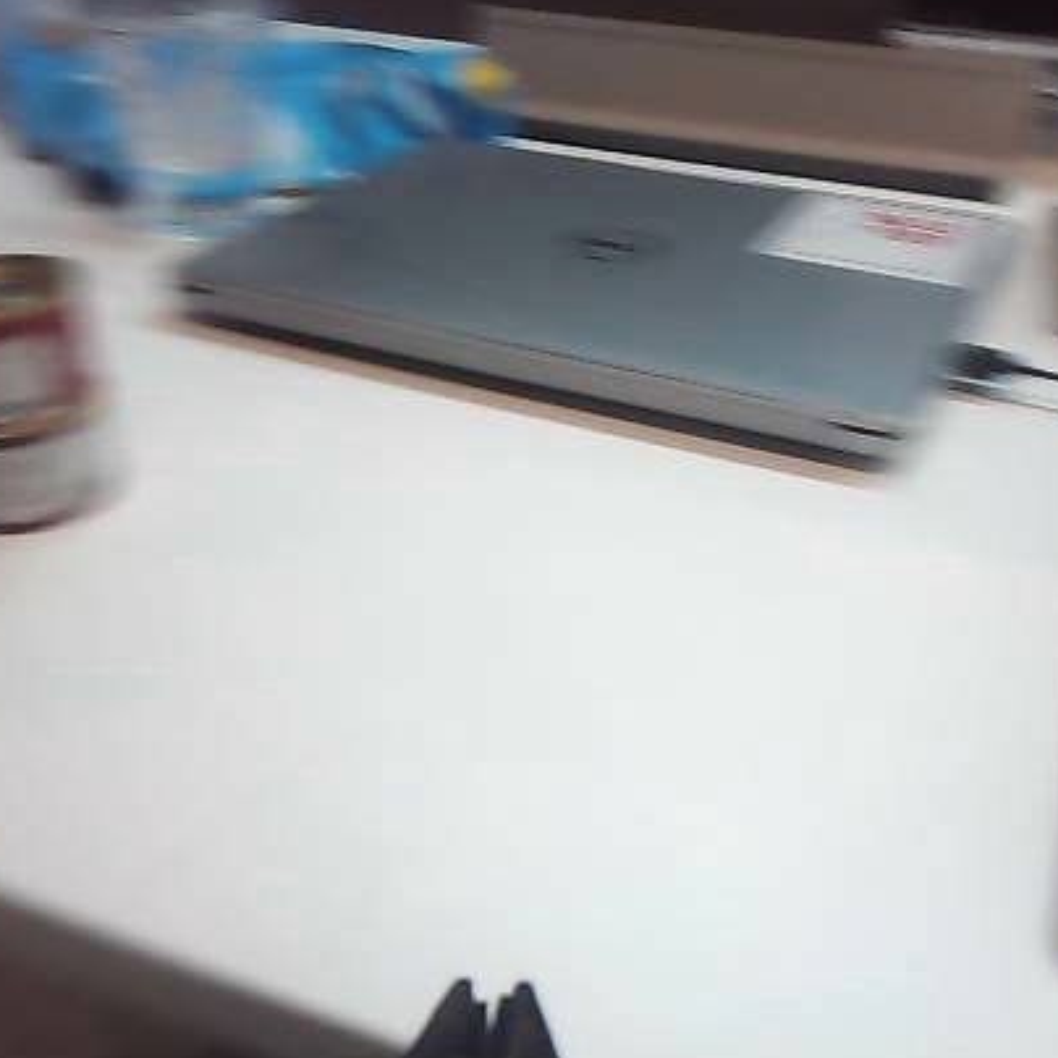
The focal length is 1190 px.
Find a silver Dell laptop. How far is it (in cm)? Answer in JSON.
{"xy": [781, 312], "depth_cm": 48.1}
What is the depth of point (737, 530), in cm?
39.2
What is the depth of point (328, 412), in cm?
45.1
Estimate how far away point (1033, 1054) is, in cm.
24.0
